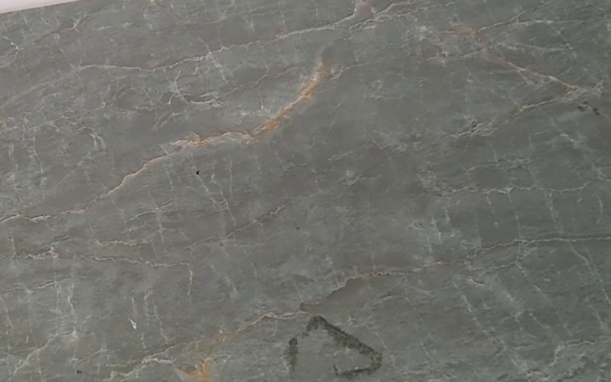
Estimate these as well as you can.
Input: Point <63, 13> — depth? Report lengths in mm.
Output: About 407 mm
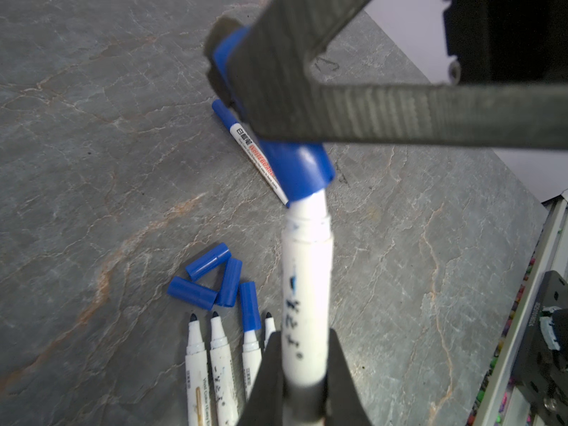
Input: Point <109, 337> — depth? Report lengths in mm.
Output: About 167 mm
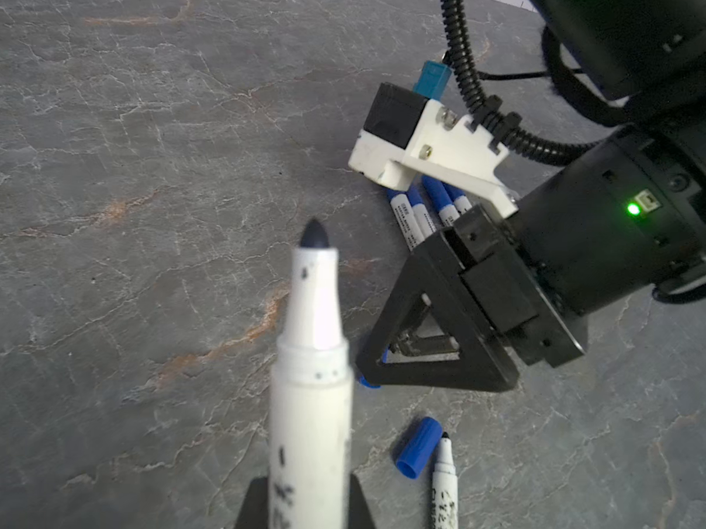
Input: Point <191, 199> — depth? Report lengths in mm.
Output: About 254 mm
